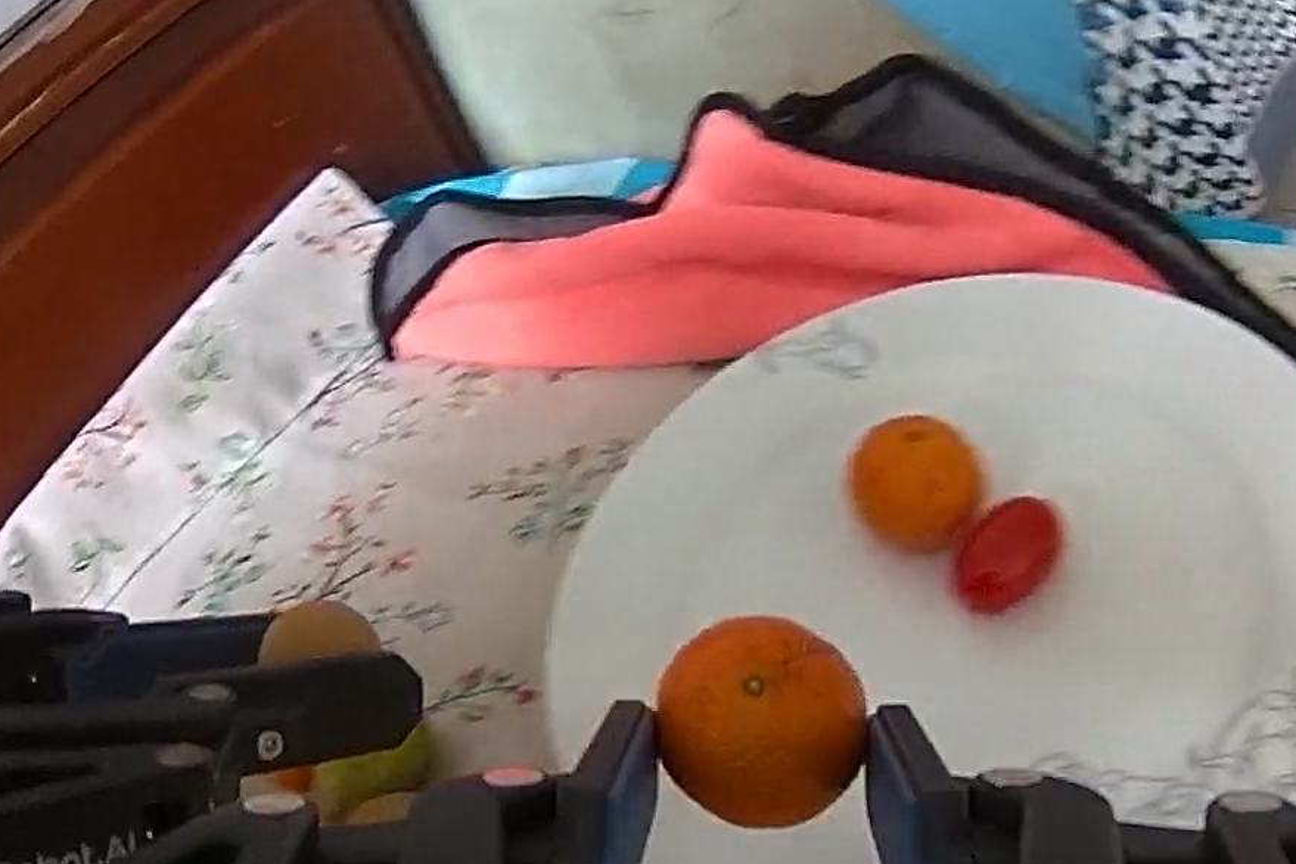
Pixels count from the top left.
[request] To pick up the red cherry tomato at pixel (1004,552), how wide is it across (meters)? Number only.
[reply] 0.030
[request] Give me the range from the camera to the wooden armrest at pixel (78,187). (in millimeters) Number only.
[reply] 368
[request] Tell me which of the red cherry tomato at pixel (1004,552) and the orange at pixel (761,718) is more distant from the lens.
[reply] red cherry tomato
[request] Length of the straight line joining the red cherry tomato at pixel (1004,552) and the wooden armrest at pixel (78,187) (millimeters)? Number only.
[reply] 372
